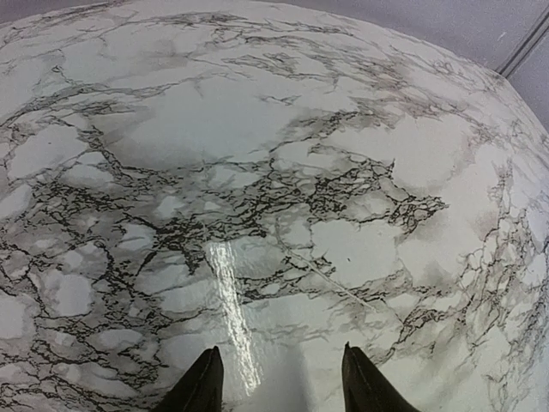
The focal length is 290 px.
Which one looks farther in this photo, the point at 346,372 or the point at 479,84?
the point at 479,84

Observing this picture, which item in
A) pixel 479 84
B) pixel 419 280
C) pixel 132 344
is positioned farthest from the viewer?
pixel 479 84

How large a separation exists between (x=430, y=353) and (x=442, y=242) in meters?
0.080

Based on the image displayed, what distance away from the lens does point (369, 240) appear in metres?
0.168

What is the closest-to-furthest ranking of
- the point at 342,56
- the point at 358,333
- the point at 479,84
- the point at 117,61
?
the point at 358,333 → the point at 117,61 → the point at 342,56 → the point at 479,84

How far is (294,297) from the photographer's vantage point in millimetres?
140

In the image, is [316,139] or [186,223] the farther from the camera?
[316,139]

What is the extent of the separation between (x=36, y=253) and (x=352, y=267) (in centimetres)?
17.3

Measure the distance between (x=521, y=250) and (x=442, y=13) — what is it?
450 mm

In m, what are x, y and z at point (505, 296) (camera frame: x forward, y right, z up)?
(0.178, 0.182, -0.068)

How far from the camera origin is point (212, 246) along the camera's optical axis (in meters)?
0.142

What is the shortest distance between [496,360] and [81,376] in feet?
0.825

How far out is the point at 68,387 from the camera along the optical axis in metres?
0.089

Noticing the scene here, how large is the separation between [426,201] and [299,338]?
0.141m

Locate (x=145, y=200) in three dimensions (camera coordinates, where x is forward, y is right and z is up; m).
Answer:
(0.144, -0.072, 0.006)

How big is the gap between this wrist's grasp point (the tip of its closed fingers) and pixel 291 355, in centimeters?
3.6

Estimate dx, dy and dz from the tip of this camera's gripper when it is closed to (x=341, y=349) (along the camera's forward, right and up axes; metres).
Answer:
(0.039, 0.030, -0.016)

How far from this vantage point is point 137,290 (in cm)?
12.2

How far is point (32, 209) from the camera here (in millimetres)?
122

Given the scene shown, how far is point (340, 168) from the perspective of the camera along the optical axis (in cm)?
19.0

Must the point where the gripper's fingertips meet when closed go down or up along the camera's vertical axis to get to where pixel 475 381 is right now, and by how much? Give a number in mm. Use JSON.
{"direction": "down", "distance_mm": 58}

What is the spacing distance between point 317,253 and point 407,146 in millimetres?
137

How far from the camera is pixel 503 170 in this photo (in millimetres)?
267

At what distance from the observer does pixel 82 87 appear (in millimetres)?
171

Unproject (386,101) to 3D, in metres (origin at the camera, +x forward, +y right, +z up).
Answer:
(0.253, 0.103, 0.106)

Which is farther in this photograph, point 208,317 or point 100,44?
point 100,44

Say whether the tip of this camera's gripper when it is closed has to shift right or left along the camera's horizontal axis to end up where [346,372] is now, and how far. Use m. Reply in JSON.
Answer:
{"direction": "right", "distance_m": 0.022}
